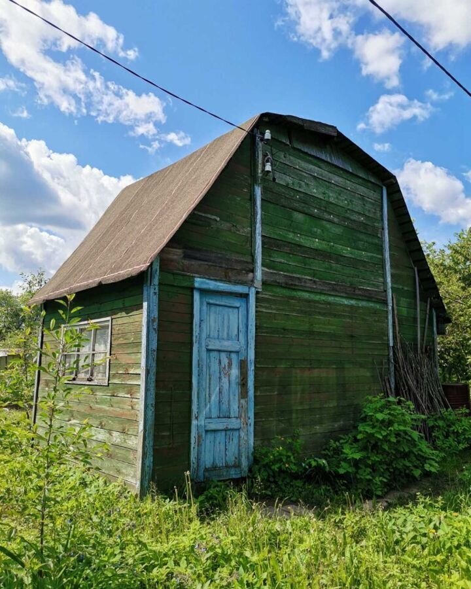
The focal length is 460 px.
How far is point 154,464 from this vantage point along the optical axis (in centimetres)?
580

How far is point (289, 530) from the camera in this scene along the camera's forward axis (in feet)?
14.7

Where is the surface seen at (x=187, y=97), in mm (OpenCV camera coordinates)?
(-705, -2891, 6734)

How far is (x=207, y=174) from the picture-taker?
7027 millimetres

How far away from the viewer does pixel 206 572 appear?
3562 millimetres

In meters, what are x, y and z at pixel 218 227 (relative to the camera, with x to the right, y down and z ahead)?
(-0.26, -1.02, 6.98)

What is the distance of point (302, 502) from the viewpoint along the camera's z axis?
235 inches

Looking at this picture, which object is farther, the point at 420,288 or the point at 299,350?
the point at 420,288

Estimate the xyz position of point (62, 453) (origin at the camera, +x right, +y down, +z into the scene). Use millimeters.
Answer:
(-1290, 1188, 3426)

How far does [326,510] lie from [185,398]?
226 cm

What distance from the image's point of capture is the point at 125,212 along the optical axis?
9211 millimetres

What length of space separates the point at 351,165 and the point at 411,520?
7.04 m

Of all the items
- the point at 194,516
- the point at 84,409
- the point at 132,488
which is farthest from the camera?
the point at 84,409

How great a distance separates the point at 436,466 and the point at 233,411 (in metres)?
3.53

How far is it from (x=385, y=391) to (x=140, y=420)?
18.4 feet

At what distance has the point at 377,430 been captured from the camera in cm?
741

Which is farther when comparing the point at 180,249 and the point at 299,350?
the point at 299,350

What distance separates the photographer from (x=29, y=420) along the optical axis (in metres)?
3.35

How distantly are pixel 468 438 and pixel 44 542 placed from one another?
8692 millimetres

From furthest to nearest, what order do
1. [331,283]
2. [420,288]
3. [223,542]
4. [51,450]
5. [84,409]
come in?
[420,288]
[331,283]
[84,409]
[223,542]
[51,450]

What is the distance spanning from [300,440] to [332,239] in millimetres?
3838

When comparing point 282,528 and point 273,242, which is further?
point 273,242

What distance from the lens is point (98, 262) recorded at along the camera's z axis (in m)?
7.63
